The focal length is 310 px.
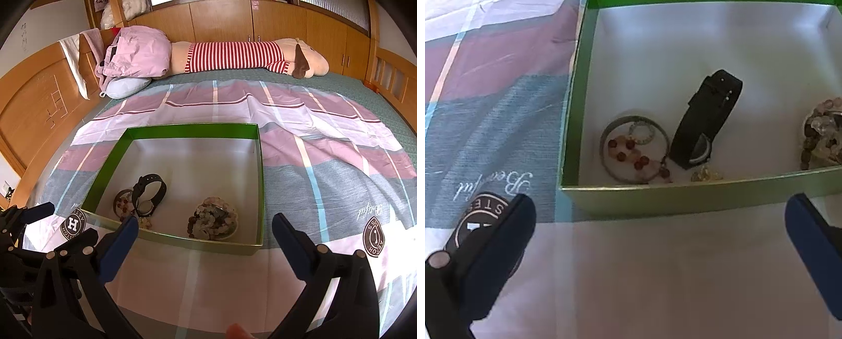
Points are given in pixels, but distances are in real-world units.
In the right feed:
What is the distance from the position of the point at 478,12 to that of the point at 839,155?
1.591 feet

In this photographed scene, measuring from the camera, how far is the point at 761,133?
0.828 ft

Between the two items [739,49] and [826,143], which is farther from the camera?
[739,49]

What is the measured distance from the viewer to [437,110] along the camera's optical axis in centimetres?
30.9

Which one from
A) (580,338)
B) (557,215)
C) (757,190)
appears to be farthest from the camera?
(557,215)

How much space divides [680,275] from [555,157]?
0.144 meters

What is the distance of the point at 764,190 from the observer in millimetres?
189

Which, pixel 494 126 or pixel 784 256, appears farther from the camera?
pixel 494 126

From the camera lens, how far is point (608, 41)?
0.999ft

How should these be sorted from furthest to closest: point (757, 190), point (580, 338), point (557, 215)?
point (557, 215)
point (580, 338)
point (757, 190)

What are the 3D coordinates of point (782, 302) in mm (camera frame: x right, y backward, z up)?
(108, -200, -107)

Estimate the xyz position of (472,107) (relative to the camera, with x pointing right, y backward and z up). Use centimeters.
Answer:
(-18.0, -30.3, 6.1)

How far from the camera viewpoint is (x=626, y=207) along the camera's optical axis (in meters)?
0.218

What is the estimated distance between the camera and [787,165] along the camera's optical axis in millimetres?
239

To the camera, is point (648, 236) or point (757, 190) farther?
point (648, 236)

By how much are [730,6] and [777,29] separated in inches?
2.60

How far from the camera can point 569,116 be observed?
20.0 centimetres

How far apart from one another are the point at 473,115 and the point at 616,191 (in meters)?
0.212

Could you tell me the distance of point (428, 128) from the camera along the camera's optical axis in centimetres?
30.1

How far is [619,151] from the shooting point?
25.8 cm

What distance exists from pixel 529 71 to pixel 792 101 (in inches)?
10.39

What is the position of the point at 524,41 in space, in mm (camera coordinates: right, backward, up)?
(-136, -333, 150)

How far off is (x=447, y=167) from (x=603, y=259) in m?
0.184
